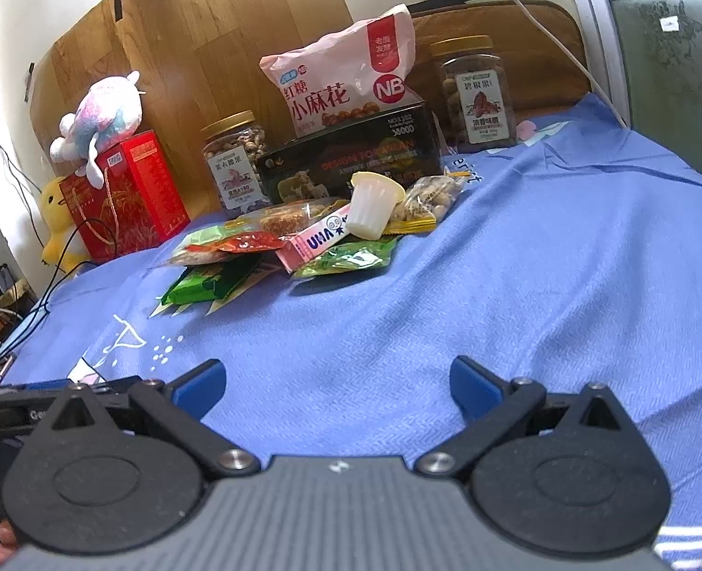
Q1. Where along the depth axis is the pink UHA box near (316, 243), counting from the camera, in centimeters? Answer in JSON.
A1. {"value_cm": 26.3}

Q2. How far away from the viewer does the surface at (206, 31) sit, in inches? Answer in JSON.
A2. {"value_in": 16.6}

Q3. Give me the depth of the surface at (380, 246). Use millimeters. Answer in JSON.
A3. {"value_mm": 250}

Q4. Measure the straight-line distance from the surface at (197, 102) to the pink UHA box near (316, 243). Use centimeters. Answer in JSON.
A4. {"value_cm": 44.5}

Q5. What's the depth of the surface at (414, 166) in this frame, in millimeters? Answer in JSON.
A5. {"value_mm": 330}

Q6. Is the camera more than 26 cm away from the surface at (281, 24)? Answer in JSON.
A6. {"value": true}

